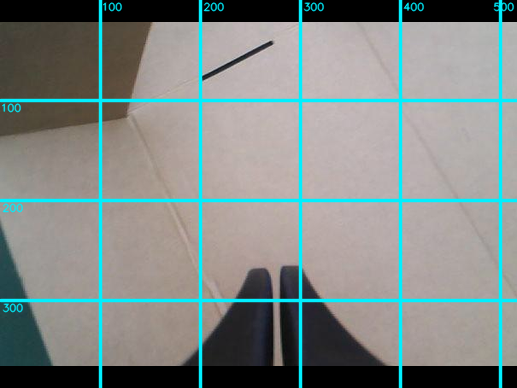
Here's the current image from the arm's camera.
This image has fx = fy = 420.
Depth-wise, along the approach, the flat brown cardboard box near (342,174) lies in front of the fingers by 7 in.
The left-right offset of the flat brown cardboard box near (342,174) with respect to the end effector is 2 in to the right.
